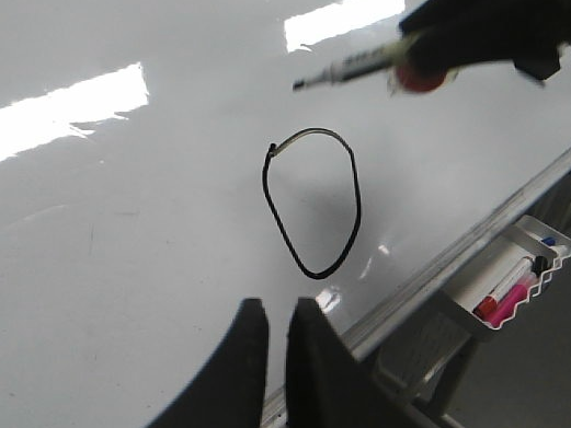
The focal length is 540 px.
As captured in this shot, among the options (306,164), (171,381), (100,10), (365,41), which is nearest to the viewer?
(171,381)

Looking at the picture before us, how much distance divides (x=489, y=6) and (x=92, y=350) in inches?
9.73

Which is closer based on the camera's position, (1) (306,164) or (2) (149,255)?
(2) (149,255)

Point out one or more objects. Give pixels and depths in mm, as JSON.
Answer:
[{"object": "marker", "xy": [351, 62], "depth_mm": 306}, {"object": "small white tray", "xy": [543, 245], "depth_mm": 712}]

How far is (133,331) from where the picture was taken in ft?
0.889

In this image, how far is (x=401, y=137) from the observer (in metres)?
0.441

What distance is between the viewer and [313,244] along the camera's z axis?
0.357 m

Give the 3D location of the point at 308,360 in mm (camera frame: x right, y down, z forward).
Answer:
(4, 25, 94)

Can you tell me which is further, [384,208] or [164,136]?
[384,208]

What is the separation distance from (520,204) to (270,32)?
0.281 metres

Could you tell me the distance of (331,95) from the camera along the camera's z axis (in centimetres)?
40.7

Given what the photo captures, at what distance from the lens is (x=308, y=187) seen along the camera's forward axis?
370 mm

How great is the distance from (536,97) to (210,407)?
58.1 cm

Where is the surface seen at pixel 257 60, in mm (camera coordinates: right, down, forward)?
(-20, -108, 374)

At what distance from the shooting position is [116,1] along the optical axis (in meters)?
0.322

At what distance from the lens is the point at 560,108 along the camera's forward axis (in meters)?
0.589

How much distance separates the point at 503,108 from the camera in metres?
0.530

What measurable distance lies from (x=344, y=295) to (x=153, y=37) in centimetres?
20.5
